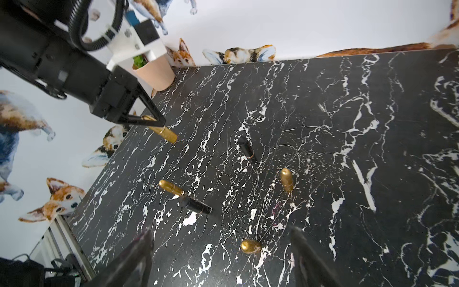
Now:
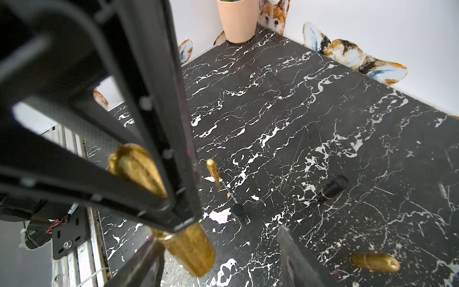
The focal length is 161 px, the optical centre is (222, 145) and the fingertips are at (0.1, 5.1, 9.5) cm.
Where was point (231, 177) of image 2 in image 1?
[189, 186]
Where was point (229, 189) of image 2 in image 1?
[190, 195]
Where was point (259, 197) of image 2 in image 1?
[213, 187]
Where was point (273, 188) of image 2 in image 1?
[220, 174]
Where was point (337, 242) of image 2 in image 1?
[271, 183]
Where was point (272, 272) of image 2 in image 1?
[238, 234]
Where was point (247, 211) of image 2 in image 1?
[207, 202]
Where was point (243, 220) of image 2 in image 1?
[206, 211]
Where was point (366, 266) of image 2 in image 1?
[291, 187]
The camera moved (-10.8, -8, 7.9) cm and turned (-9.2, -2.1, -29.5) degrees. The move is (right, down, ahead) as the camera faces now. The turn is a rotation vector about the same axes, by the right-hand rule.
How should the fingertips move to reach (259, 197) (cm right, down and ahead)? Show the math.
Same point in image 1: (213, 187)
Lens distortion: small
With the camera's turn undone = (213, 187) rotated by (9.2, 2.1, 29.5) degrees = (206, 153)
Shift in x = 206 − 259 = -53 px
Pixels from centre = 206 − 222 = -16 px
Depth = (focal length × move right − pixels from centre × move ahead) ÷ shift = (161 × (-10.8) − (-16) × 7.9) ÷ (-53) = (-1738.8 − (-126.4)) ÷ (-53) = -1612.4 ÷ (-53) = 30.4 cm
Right of the camera ≈ 6.9 cm
Down from the camera ≈ 9.3 cm
Offset = (right, down, depth) − fingertips = (6.9, 9.3, 30.4) − (0.1, 5.1, 9.5) = (6.8, 4.2, 20.9) cm
Would closing now pinch that exact spot? no
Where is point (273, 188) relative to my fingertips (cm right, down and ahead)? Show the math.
Same point in image 1: (220, 174)
Lens distortion: small
With the camera's turn undone = (220, 174) rotated by (9.2, 2.1, 29.5) degrees = (218, 146)
Shift in x = 218 − 273 = -55 px
Pixels from centre = 218 − 222 = -4 px
Depth = (focal length × move right − pixels from centre × move ahead) ÷ shift = (161 × (-10.8) − (-4) × 7.9) ÷ (-55) = (-1738.8 − (-31.6)) ÷ (-55) = -1707.2 ÷ (-55) = 31.0 cm
Right of the camera ≈ 9.8 cm
Down from the camera ≈ 7.8 cm
Offset = (right, down, depth) − fingertips = (9.8, 7.8, 31.0) − (0.1, 5.1, 9.5) = (9.7, 2.7, 21.5) cm
Would closing now pinch that exact spot? no
